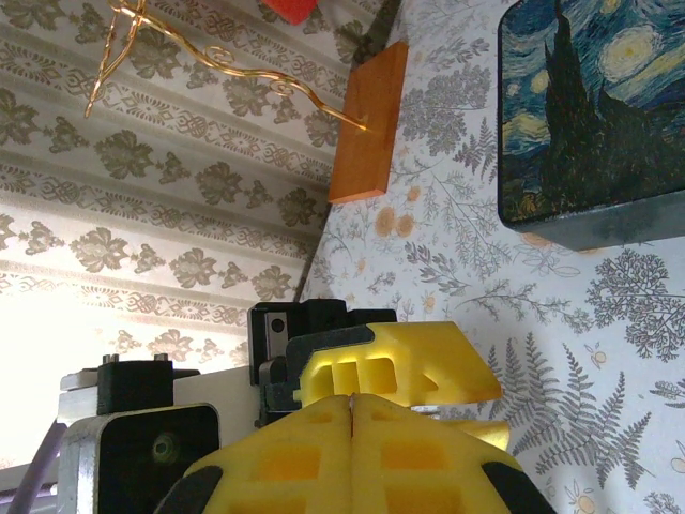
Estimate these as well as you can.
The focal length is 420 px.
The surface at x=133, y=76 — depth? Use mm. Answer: 554 millimeters
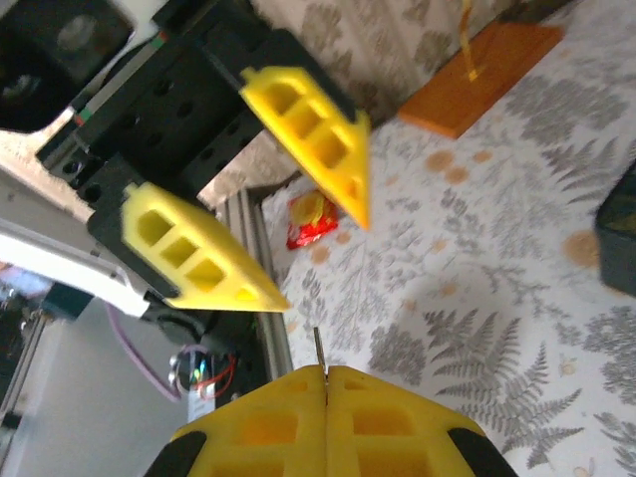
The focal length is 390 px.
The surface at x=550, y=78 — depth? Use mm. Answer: 500 millimeters
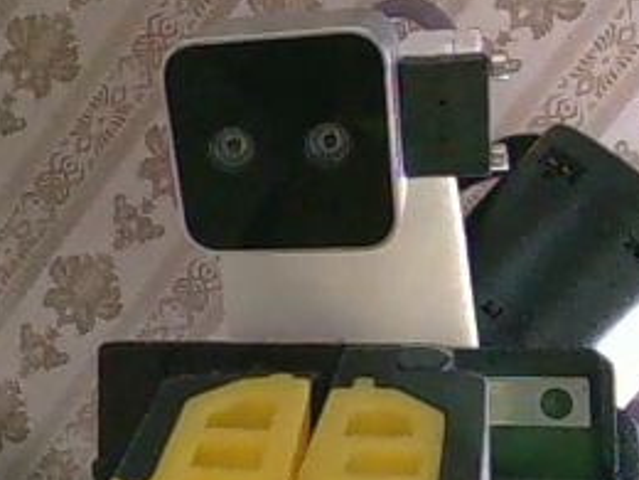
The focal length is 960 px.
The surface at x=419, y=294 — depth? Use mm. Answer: 189 millimeters
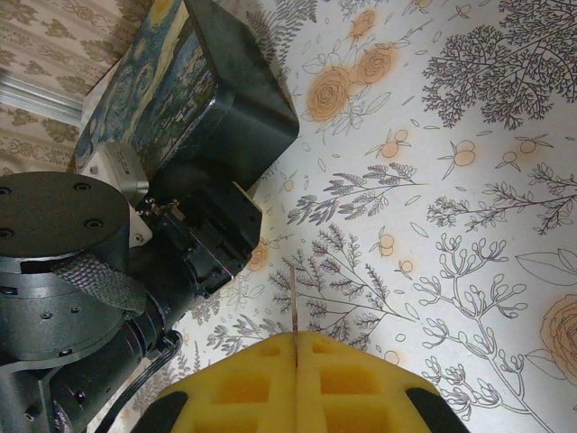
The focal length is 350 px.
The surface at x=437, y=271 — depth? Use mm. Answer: 198 millimeters
